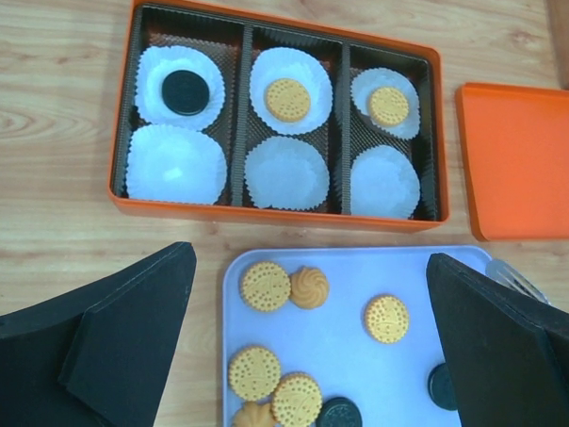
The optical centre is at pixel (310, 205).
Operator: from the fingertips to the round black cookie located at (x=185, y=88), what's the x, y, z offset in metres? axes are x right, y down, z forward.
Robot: [-0.124, -0.135, 0.254]
